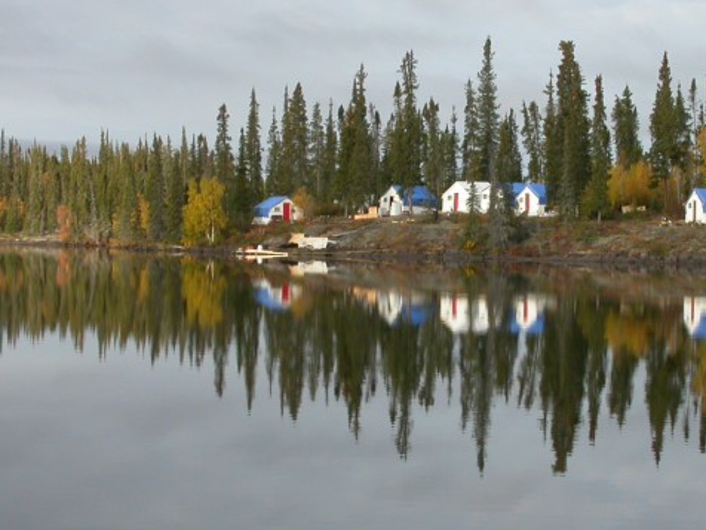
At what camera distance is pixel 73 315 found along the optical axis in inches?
1551

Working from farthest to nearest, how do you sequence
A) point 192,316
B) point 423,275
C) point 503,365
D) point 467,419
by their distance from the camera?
point 423,275, point 192,316, point 503,365, point 467,419

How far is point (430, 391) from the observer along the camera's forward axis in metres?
23.3

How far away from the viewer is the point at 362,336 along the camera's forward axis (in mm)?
32578

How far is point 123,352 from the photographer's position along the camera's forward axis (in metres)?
29.8

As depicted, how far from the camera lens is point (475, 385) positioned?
24017 mm

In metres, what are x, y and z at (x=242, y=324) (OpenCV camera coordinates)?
(-3.82, 2.06, 36.55)

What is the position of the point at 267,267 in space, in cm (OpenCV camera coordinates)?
(-616, 21, 7622)

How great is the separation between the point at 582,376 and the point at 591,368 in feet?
3.71

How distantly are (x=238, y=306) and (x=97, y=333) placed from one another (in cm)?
992

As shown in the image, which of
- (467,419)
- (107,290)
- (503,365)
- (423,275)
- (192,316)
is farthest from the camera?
(423,275)

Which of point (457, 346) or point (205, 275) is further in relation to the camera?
point (205, 275)

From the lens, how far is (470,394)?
22.9 m

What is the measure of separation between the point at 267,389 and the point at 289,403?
5.82 feet

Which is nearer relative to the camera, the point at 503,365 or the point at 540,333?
the point at 503,365

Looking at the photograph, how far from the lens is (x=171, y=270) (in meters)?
70.6

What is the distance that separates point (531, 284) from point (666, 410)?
3636 centimetres

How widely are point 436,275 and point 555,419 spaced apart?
151ft

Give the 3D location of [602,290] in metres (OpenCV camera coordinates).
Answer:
(12.53, 1.27, 51.63)

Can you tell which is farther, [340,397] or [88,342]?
[88,342]

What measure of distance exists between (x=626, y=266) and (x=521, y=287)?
25.1 metres

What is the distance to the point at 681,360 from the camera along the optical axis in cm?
2742

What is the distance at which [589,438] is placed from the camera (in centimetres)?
1841
